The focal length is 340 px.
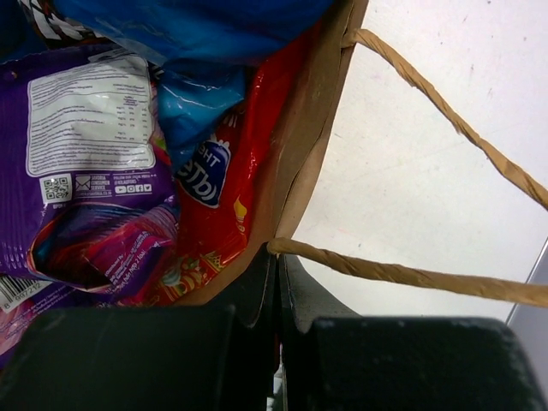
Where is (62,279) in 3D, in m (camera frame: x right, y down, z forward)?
(-0.094, 0.029, 0.142)

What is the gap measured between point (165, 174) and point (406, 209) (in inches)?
13.86

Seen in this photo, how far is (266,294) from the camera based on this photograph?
0.291 ft

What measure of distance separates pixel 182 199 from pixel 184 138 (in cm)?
4.8

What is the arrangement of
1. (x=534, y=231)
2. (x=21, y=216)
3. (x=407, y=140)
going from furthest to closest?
(x=534, y=231), (x=407, y=140), (x=21, y=216)

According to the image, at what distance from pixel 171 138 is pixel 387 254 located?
1.139 feet

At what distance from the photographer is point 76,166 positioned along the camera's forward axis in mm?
150

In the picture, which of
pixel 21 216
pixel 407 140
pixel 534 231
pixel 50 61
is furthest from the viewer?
pixel 534 231

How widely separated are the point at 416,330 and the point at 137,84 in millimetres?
176

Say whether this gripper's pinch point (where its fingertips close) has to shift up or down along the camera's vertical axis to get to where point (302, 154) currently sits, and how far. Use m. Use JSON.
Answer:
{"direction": "up", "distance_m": 0.042}

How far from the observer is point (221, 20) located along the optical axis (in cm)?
12.7

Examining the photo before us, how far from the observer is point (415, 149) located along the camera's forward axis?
43.1 centimetres

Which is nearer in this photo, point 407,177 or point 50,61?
point 50,61

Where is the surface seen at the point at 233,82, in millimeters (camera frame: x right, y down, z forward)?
(-25, -68, 177)

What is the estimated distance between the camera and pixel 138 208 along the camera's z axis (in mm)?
164

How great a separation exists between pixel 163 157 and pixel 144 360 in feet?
0.521

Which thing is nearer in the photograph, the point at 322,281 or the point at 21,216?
the point at 21,216

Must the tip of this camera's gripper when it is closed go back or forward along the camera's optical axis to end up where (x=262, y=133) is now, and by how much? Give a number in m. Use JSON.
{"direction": "forward", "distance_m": 0.043}

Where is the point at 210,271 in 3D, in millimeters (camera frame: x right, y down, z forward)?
(-45, 38, 212)

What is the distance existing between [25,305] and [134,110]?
107 millimetres

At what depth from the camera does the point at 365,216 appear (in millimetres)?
429

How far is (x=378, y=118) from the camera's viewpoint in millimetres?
408

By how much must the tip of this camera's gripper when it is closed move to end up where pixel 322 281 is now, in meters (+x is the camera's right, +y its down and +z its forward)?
(0.054, 0.072, 0.280)

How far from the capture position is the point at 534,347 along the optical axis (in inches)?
21.47

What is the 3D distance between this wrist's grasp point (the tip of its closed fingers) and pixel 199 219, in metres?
0.086

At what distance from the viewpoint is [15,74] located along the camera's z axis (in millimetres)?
163
